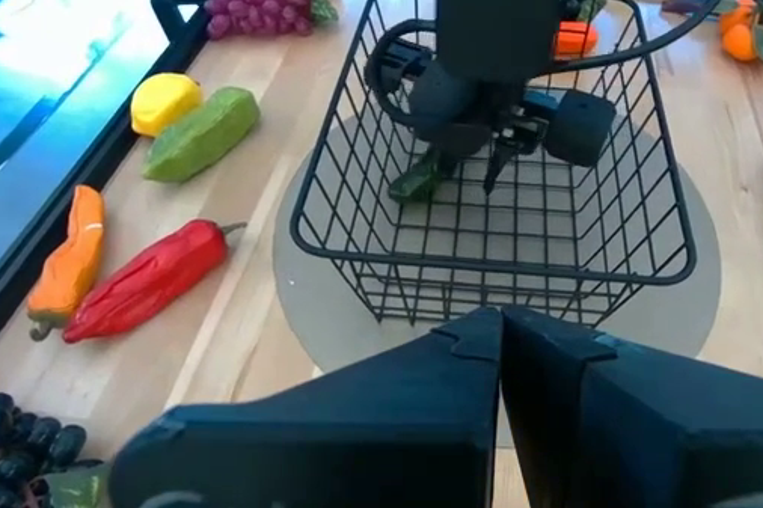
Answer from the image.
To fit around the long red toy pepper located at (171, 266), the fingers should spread 4 centimeters.
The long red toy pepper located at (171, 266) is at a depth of 37 centimeters.
